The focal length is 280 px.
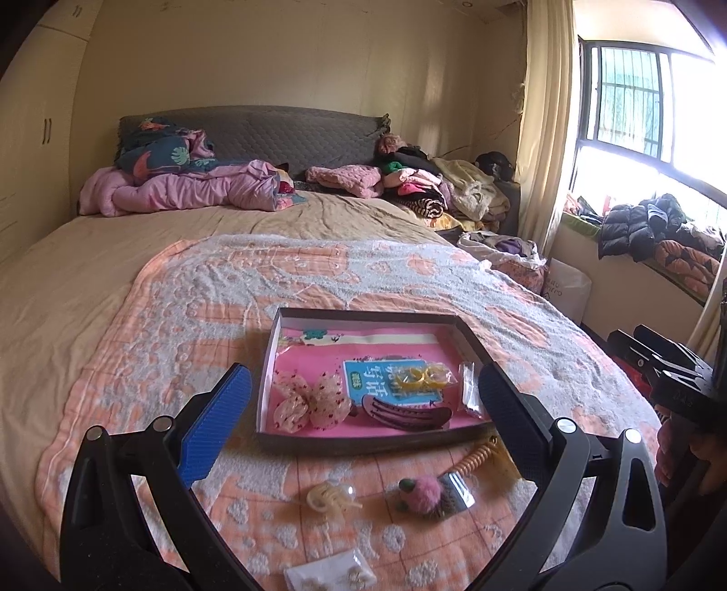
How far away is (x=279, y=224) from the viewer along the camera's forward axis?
957 mm

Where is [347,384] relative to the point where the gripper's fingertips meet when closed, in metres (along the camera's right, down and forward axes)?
(-0.018, 0.083, 0.203)

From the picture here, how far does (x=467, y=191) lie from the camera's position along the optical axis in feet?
5.403

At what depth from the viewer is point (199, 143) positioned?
114.6 centimetres

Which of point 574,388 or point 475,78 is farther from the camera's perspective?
point 475,78

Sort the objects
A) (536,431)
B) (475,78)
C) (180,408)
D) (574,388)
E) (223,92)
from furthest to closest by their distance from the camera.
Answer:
(475,78), (223,92), (574,388), (180,408), (536,431)

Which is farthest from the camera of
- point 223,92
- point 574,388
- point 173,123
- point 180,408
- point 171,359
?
point 223,92

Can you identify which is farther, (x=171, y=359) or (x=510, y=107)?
(x=510, y=107)

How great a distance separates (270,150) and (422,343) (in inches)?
72.15

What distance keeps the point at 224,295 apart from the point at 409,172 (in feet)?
4.859

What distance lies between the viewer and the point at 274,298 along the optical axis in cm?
49.7

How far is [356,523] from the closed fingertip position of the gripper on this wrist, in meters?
0.175

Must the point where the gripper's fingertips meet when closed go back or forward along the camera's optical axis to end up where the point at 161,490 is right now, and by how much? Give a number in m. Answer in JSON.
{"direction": "back", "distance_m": 0.091}

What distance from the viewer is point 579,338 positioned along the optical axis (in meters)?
0.493

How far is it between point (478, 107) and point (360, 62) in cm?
117.8

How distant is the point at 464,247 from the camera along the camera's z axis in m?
1.514

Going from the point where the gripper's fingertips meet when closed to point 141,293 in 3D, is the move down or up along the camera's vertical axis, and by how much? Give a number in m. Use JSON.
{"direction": "up", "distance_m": 0.026}

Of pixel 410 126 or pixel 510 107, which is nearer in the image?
pixel 510 107

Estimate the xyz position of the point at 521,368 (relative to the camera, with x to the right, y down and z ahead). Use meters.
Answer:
(0.260, 0.129, 0.394)

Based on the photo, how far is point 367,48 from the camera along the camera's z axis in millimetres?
1696

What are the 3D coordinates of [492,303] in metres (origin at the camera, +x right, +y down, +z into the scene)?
(0.305, 0.033, 0.610)

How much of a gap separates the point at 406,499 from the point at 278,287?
0.440 m

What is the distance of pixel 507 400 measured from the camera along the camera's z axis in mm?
83

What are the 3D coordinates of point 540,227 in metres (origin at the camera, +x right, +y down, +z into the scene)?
(1.184, -0.409, 1.562)

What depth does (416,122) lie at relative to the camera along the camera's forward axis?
2122 mm

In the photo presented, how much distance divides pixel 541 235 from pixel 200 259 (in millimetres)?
1873

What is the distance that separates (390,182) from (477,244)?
0.689 metres
